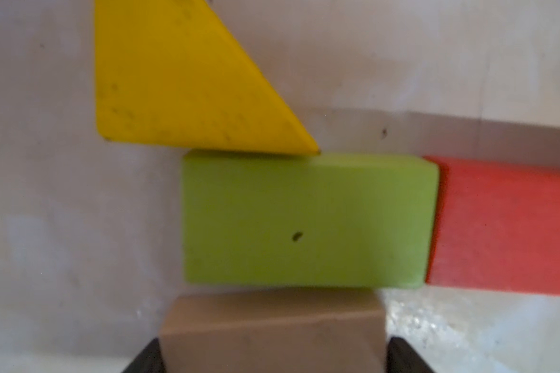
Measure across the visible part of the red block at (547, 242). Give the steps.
Actual size ~ 3.0 cm
Edges: (543, 294), (555, 169)
Apparent size = sqrt((555 - 543)**2 + (294 - 169)**2) = 126 px
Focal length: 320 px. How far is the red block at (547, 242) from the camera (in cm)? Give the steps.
Depth = focal length * actual size / apparent size = 320 * 3.0 / 126 = 7.6 cm
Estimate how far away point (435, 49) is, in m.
0.08
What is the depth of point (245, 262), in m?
0.08
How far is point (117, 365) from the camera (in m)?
0.10
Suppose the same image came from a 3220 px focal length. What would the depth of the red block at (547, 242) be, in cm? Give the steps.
Depth = focal length * actual size / apparent size = 3220 * 3.0 / 126 = 76.7 cm
